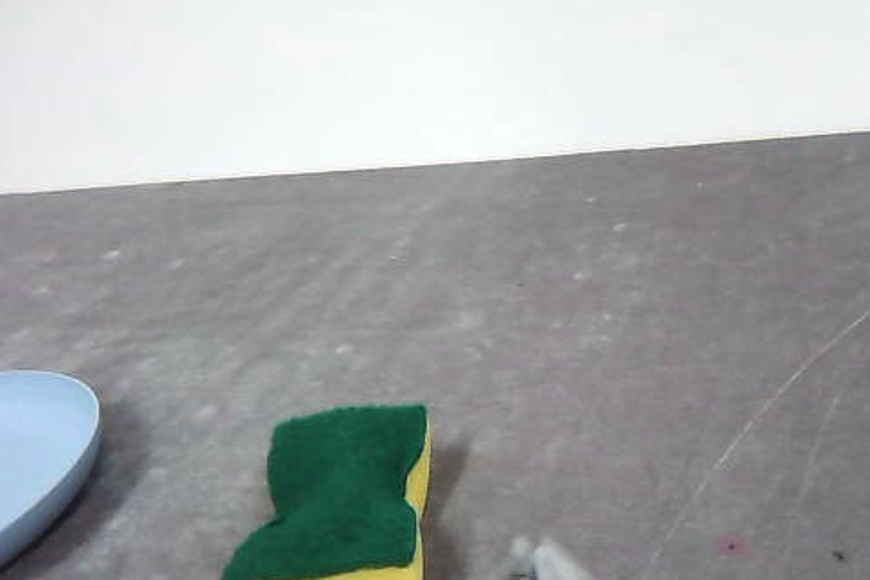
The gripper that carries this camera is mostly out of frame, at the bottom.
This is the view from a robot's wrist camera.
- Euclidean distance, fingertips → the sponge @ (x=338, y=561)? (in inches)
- 6.3 inches
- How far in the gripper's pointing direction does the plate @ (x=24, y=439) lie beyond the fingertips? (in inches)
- 10.6 inches
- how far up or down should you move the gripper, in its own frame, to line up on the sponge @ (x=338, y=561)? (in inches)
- 3.0 inches down
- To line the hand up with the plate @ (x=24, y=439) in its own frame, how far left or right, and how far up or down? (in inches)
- 10.3 inches to the left, 3.6 inches down
